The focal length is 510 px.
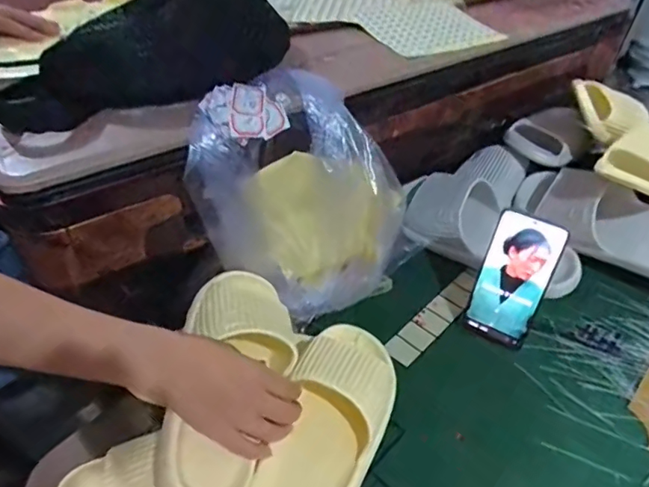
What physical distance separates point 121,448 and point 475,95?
23.86 inches

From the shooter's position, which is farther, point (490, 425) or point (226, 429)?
point (490, 425)

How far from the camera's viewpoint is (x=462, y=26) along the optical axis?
0.72 m

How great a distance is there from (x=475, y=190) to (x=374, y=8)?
0.31 metres

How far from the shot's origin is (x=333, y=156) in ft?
1.77

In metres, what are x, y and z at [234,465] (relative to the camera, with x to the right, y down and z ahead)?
(-0.075, 0.184, 0.420)

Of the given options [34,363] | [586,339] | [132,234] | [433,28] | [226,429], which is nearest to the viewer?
[34,363]

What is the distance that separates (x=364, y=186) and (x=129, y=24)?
0.32 meters

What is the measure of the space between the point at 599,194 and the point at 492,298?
0.24 meters

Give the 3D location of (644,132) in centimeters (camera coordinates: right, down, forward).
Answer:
(43.0, -14.9, 68.2)

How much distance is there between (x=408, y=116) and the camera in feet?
2.10

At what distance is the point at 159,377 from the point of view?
1.349ft

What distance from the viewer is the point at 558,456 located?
508 mm

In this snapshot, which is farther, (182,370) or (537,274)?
(537,274)

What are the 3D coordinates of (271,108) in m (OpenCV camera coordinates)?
(-0.054, -0.137, 0.515)

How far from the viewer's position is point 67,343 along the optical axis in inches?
15.28

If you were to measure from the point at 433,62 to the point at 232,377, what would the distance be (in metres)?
0.45

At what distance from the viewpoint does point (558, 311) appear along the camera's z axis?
0.65m

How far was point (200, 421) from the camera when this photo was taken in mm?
430

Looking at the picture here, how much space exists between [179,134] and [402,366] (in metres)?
0.36

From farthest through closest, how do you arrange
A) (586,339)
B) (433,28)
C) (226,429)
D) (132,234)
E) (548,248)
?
1. (433,28)
2. (586,339)
3. (548,248)
4. (132,234)
5. (226,429)

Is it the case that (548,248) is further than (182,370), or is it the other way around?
(548,248)

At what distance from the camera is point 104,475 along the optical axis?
46.0 centimetres
